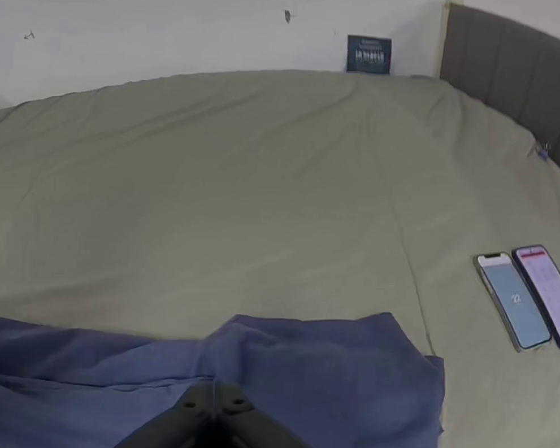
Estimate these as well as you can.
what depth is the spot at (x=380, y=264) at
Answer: 383 millimetres
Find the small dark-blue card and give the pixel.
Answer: (x=370, y=52)
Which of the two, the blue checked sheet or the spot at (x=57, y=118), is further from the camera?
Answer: I can't answer that: there isn't a blue checked sheet in the photo.
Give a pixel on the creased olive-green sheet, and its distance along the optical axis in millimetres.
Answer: (x=200, y=193), 459 millimetres
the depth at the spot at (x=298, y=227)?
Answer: 418 millimetres
